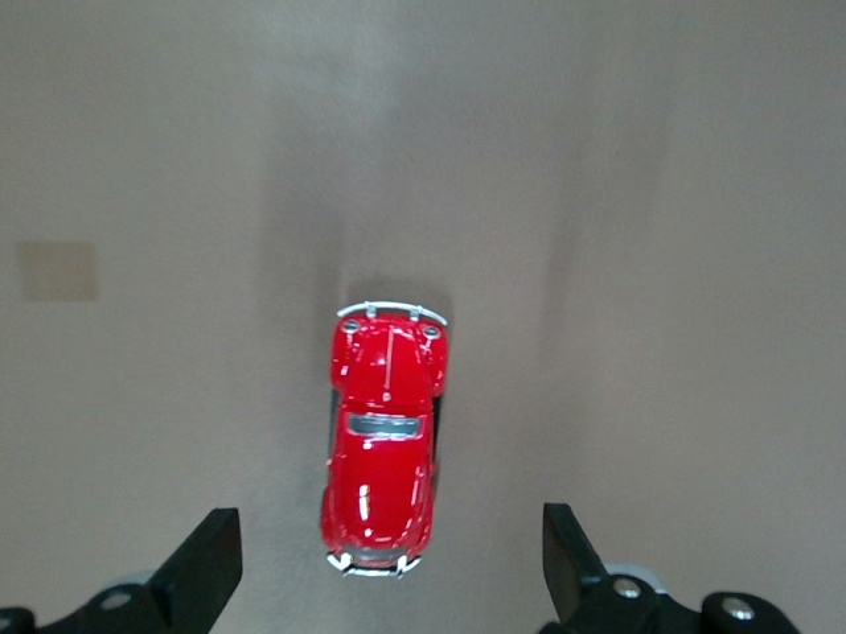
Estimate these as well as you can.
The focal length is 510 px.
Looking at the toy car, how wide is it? Approximately 3.8 cm.
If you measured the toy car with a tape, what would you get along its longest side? Approximately 11.0 cm.
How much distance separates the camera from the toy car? Approximately 18.4 cm.
